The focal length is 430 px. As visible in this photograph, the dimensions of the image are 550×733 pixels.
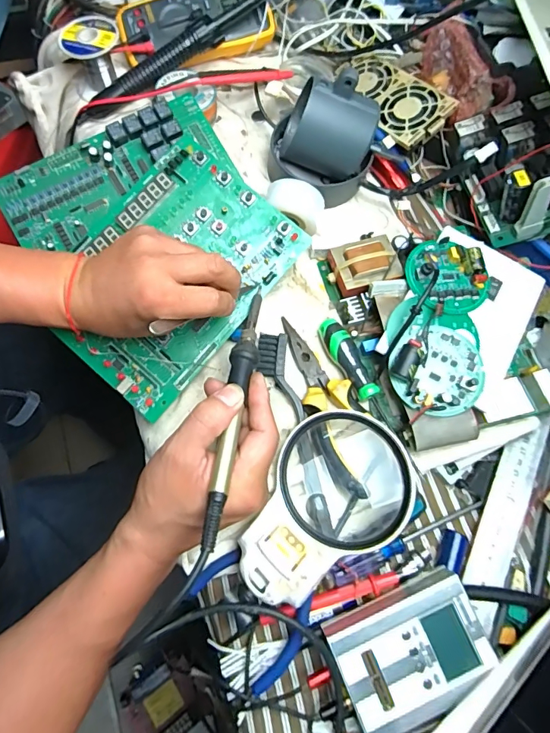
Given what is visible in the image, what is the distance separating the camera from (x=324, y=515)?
1.142ft

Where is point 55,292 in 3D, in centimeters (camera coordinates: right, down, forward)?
(-16.7, -5.8, 30.6)

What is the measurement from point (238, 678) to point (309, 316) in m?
0.288

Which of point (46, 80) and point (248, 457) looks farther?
point (46, 80)

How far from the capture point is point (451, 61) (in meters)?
0.428

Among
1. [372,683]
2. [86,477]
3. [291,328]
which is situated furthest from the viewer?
[86,477]

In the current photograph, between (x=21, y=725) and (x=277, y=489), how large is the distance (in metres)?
0.207

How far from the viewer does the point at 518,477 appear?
1.328 ft

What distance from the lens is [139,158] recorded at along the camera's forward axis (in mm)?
402

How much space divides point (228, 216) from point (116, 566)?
289 millimetres

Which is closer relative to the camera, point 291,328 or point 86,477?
point 291,328

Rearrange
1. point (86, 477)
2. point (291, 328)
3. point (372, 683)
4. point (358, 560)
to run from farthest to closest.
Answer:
point (86, 477) > point (291, 328) > point (358, 560) > point (372, 683)

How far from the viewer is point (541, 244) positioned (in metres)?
0.427

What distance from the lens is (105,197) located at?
15.55 inches

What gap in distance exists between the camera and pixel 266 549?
0.333m

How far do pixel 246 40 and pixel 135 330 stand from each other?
389mm

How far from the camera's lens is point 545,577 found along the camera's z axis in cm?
39.7

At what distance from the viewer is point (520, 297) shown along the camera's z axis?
0.404 meters

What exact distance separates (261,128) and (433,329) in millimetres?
302

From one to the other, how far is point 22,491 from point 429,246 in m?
0.518

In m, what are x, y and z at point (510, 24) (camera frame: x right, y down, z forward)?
(0.233, -0.344, 0.413)

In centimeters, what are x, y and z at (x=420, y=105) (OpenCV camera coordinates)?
(14.8, -27.3, 43.2)

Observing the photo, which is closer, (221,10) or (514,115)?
(514,115)
